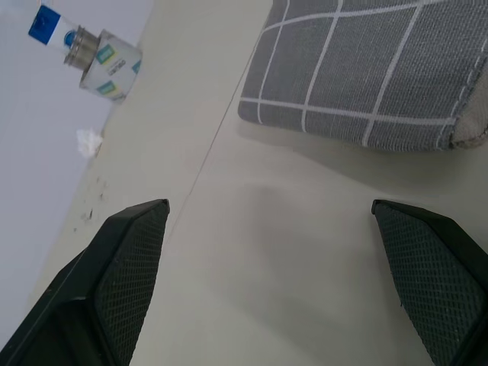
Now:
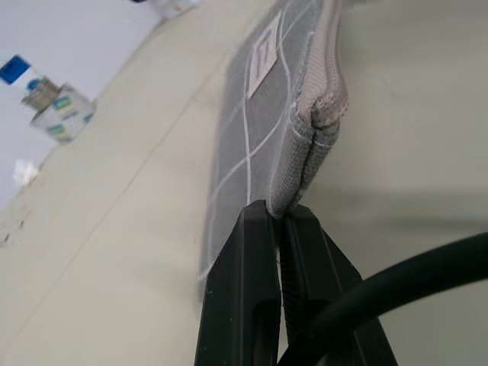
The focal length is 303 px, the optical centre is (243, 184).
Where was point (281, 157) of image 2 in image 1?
moved
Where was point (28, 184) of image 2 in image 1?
[95, 155]
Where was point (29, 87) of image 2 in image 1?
[66, 43]
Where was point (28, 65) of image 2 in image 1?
[58, 15]
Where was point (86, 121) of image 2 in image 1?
[135, 71]
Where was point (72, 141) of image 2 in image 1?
[127, 97]
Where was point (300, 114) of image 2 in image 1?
moved
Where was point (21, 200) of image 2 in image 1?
[93, 171]
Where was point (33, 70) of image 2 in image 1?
[65, 21]
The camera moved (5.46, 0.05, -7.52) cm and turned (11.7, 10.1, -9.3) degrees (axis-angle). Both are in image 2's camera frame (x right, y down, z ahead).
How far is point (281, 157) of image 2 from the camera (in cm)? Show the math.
Match in image 1: it moved, so can't triangulate
Depth ≈ 7.0 cm
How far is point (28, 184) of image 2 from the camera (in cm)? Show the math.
Match in image 1: (95, 155)
Lens distortion: small
Corrected for the turn = (95, 155) rotated by (-11.7, -10.1, 9.3) degrees = (26, 186)
Disparity in x = 26 − 28 = -2 px, too small to triangulate
Depth ≈ 51.2 cm
